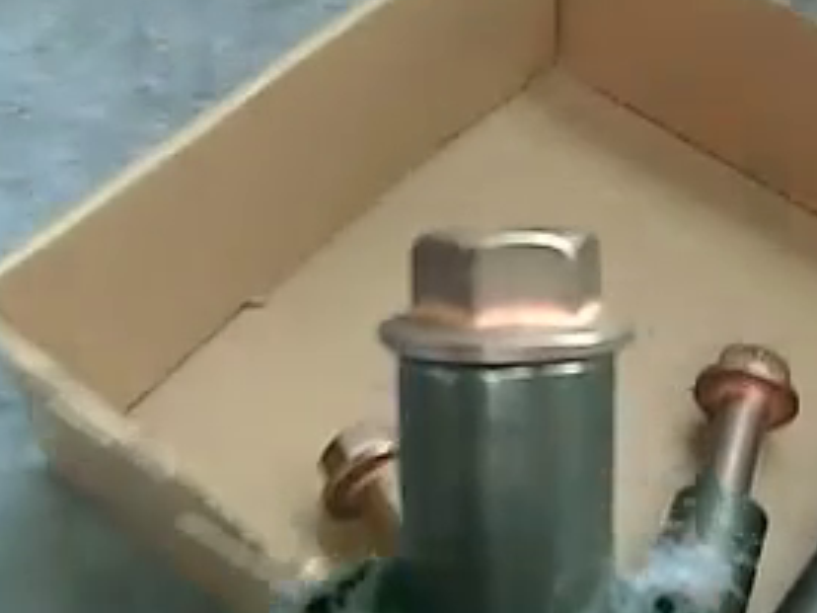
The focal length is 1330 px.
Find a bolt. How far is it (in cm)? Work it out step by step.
Position in the image: (747, 401)
Endpoints: (708, 459), (772, 353)
Size in the image = √((772 − 708)² + (459 − 353)²) = 124 px
Physical size ≈ 2.5 cm
Distance from the camera = focal length × physical size ÷ size in the image = 1330 × 2.5 ÷ 124 = 26.8 cm
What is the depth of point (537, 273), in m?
0.10
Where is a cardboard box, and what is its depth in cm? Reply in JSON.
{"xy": [785, 193], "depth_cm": 30.4}
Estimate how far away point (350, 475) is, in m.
0.23
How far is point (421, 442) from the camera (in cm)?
10.0
